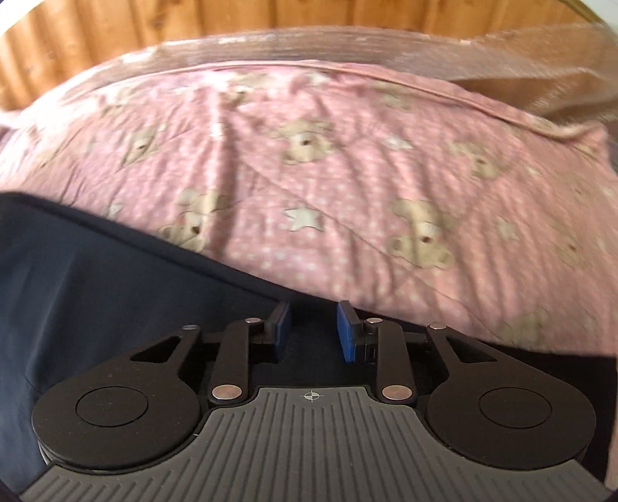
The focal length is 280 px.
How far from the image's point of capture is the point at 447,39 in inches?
9.74

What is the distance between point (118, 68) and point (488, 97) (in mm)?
498

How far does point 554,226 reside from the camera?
0.676 feet

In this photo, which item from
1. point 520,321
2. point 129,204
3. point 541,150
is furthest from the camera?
point 541,150

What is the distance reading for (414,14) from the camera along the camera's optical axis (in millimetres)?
235

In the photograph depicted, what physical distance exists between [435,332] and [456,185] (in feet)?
0.585

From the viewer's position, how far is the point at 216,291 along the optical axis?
14.5 centimetres

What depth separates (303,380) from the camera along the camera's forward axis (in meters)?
0.125

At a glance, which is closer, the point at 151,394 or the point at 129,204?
the point at 151,394

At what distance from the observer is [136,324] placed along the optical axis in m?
0.135

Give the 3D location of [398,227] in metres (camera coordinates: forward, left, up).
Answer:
(0.197, -0.058, 0.014)

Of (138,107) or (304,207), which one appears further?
(138,107)

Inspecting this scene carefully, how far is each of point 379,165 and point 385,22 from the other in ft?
0.634

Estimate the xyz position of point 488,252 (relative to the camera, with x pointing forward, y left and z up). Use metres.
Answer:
(0.190, -0.130, -0.004)

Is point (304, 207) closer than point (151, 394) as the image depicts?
No

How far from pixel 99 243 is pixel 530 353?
318 millimetres

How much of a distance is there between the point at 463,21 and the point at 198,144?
1.070 feet

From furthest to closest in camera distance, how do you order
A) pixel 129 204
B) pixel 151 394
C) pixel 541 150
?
pixel 541 150 > pixel 129 204 > pixel 151 394

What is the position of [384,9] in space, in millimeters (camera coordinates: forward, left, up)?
(237, -78, 267)

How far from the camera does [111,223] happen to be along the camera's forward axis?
18.3cm

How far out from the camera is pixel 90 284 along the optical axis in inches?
5.65

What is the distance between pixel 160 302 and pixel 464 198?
0.231 metres

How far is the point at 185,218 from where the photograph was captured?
19.6cm
